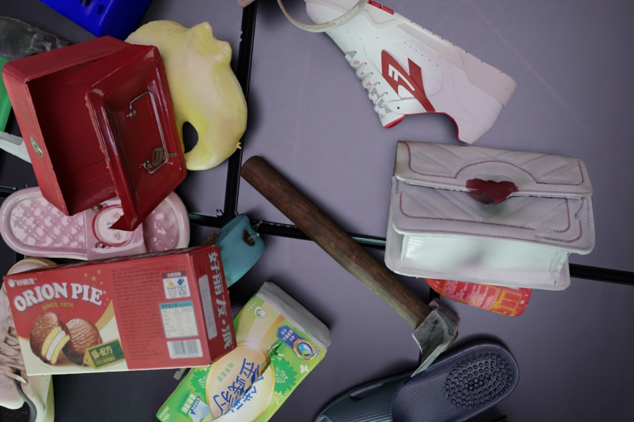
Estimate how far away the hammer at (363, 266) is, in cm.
65.2
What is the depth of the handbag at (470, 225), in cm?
65.3
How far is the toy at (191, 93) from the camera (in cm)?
68.6
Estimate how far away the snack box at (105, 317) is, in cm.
66.1
